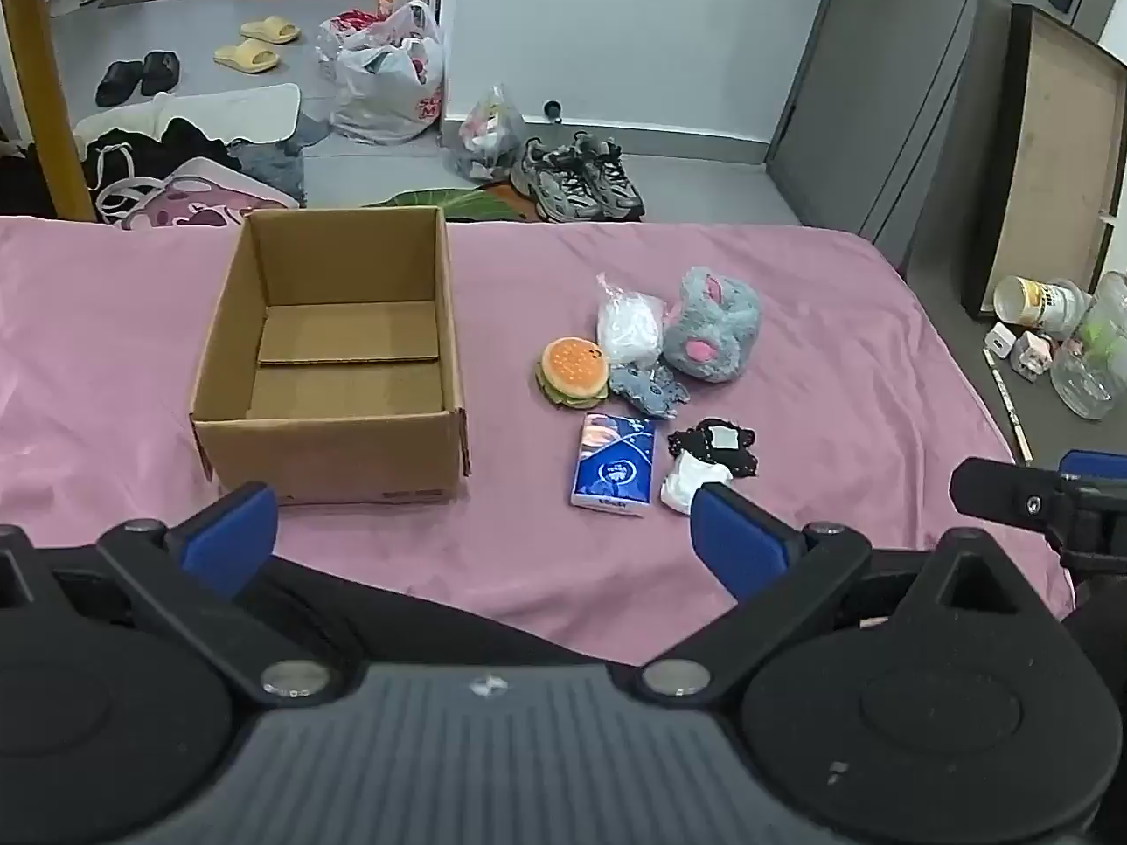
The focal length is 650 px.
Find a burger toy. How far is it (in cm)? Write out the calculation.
Position in the image: (572, 370)
Edges: (535, 374), (608, 372)
Span in pixels = √((608 − 535)² + (374 − 372)²) = 73 px
True span ≈ 5.4 cm
Depth = focal length × true span ÷ span in pixels = 650 × 5.4 ÷ 73 = 48.1 cm
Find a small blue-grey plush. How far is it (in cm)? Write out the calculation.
Position in the image: (646, 387)
Edges: (618, 364), (677, 408)
Span in pixels = √((677 − 618)² + (408 − 364)²) = 74 px
True span ≈ 5.7 cm
Depth = focal length × true span ÷ span in pixels = 650 × 5.7 ÷ 74 = 50.1 cm
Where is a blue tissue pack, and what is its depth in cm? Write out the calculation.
Position in the image: (615, 466)
Edges: (576, 459), (652, 469)
Span in pixels = √((652 − 576)² + (469 − 459)²) = 77 px
True span ≈ 5.3 cm
Depth = focal length × true span ÷ span in pixels = 650 × 5.3 ÷ 77 = 44.7 cm
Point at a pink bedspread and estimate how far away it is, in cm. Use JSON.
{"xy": [12, 362], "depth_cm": 44.9}
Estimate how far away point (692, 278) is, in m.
0.509
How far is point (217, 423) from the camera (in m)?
0.328
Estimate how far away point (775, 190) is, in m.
1.616
